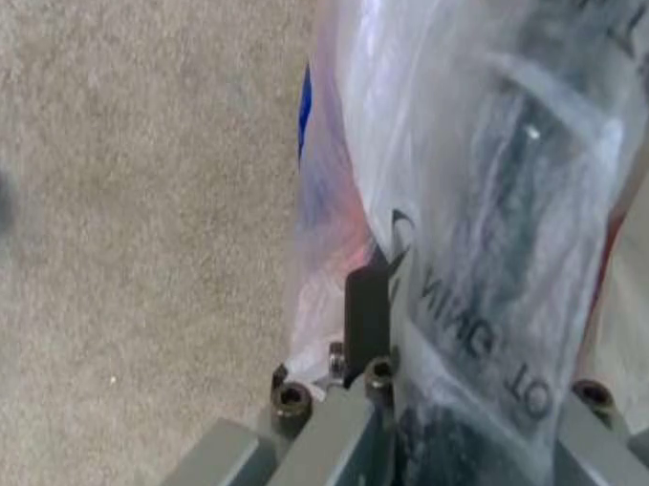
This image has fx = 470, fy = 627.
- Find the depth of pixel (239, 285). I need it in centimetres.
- Somewhere near 39.6 centimeters.
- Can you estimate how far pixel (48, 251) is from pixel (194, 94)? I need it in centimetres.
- Looks like 14.4 centimeters.
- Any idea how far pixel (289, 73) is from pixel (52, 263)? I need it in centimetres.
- I get 21.6 centimeters.
